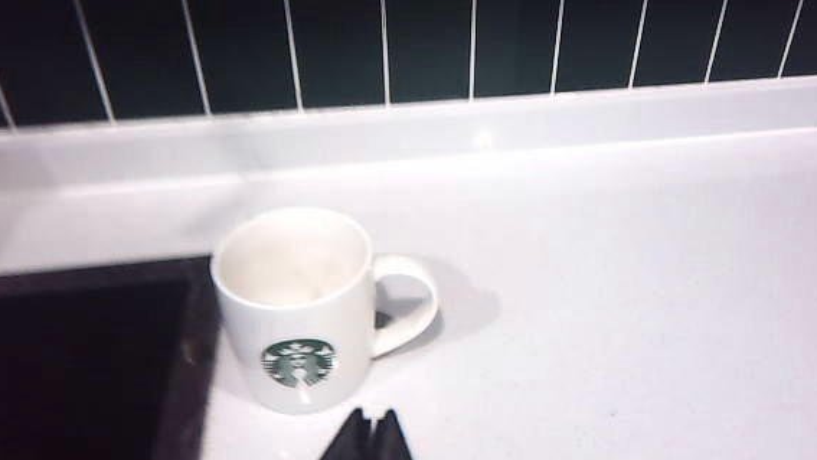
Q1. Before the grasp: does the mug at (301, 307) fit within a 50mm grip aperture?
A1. no

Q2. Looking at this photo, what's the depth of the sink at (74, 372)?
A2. 434mm

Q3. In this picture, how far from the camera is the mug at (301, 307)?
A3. 331mm

